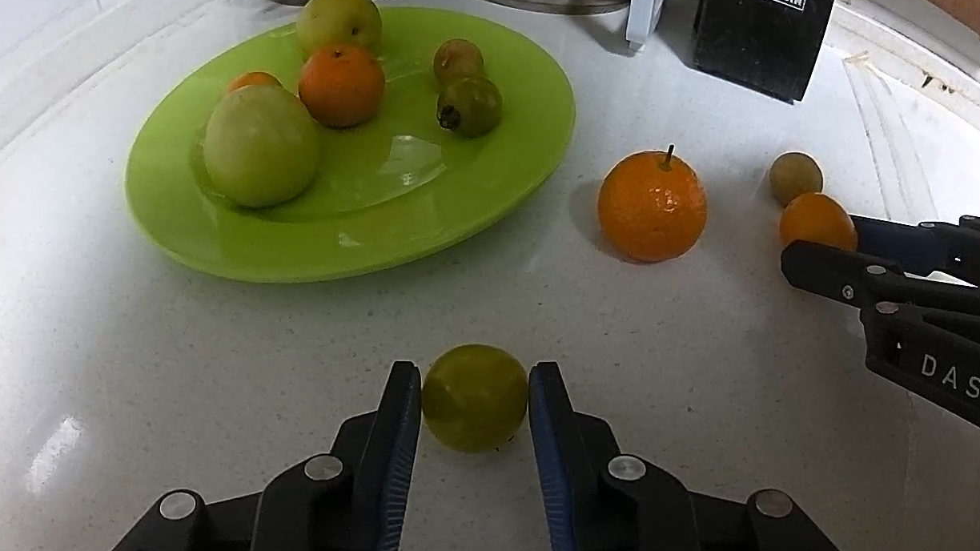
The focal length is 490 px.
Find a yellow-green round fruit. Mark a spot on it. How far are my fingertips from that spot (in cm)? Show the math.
Where the fingertips would meet: pixel (474, 377), depth ≈ 13.1 cm
Yellow-green round fruit: pixel (477, 388), depth ≈ 12.0 cm
Forward = object depth - fingertip depth = 12.0 - 13.1 = -1.1 cm
Right of the fingertips ≈ 0.1 cm
Down from the fingertips ≈ 0.0 cm
Total distance = √(forward² + right² + down²) = √((-1.1)² + 0.1² + 0.0²) = 1.1 cm
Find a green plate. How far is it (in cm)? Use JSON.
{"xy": [401, 189], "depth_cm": 20.0}
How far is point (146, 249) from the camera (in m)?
0.185
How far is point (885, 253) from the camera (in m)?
0.150
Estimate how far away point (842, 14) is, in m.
0.331
